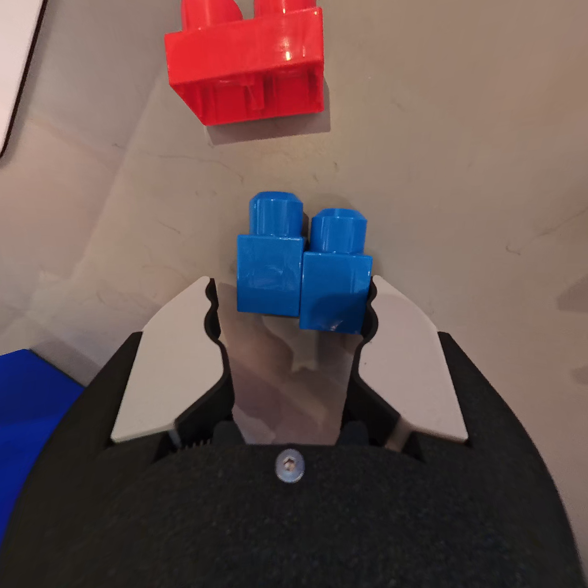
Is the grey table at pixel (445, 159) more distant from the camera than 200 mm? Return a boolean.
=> False
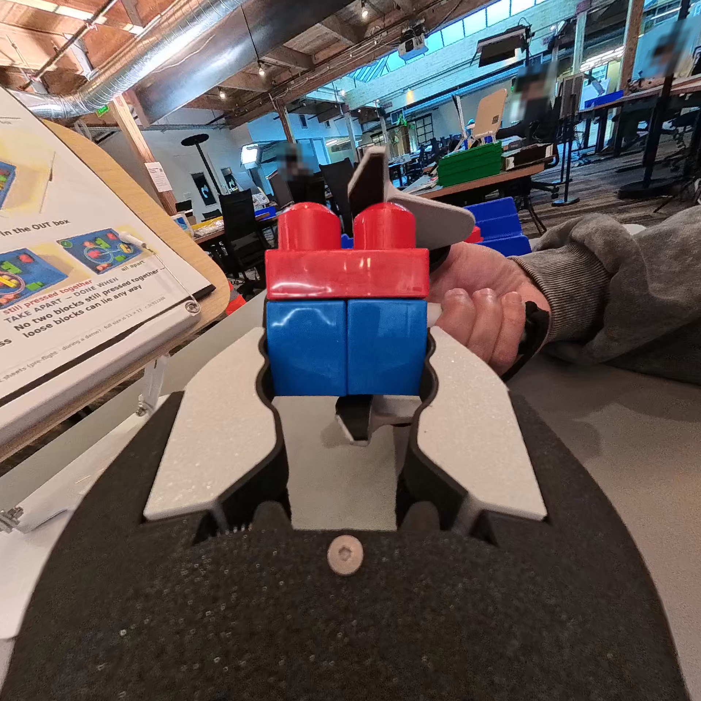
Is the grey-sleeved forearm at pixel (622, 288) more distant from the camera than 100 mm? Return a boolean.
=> True
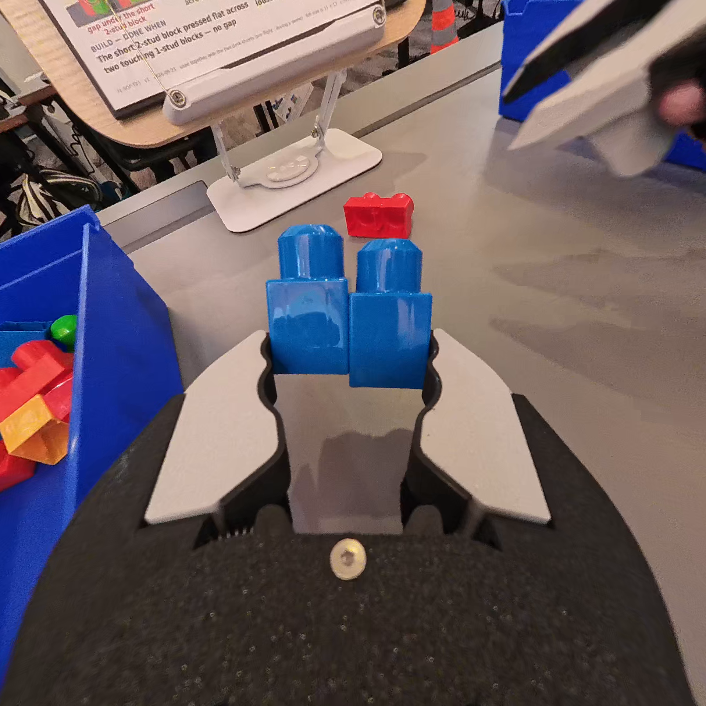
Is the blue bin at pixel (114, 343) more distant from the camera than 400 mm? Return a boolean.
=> False
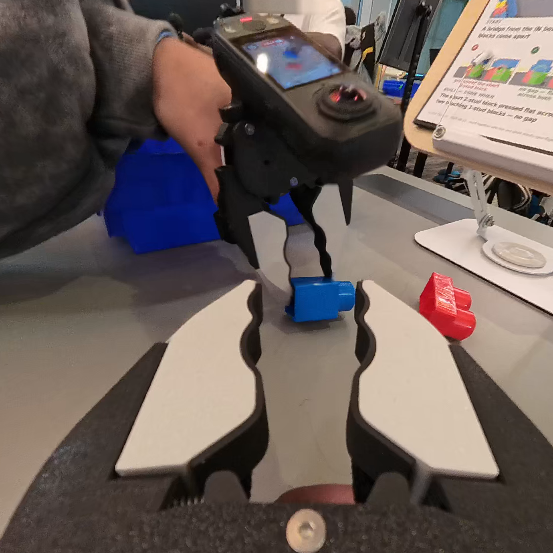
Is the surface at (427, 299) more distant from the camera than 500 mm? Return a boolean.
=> False
